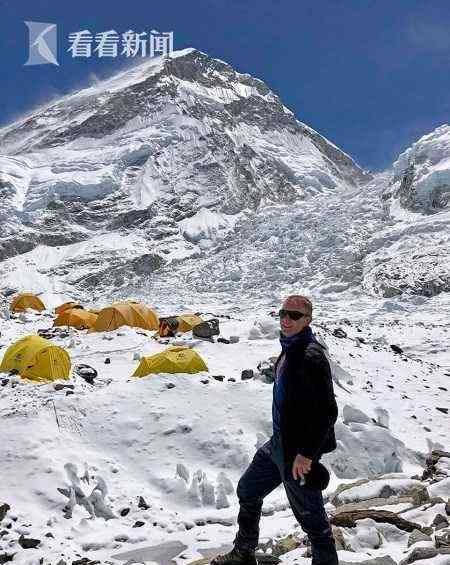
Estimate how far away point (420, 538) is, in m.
5.992
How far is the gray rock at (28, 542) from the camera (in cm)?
795.3
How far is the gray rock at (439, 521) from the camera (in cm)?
638.3
